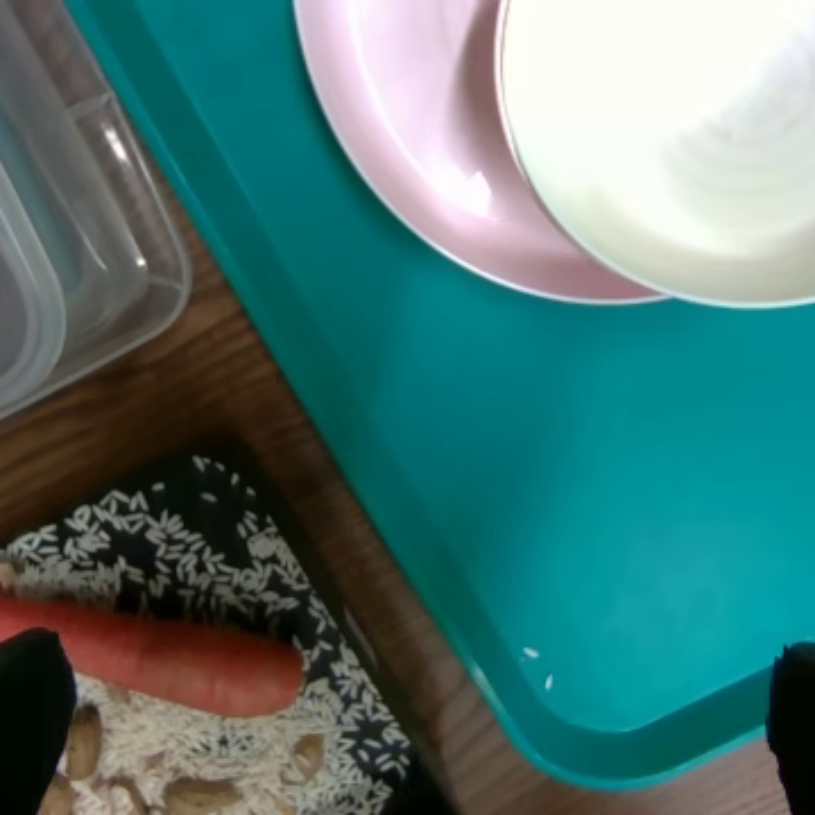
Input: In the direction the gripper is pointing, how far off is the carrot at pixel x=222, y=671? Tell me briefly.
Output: Estimated 11.1 centimetres.
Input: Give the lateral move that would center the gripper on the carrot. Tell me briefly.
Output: 6.7 centimetres left, more or less.
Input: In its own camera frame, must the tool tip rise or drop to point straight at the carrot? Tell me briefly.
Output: Down, toward the carrot.
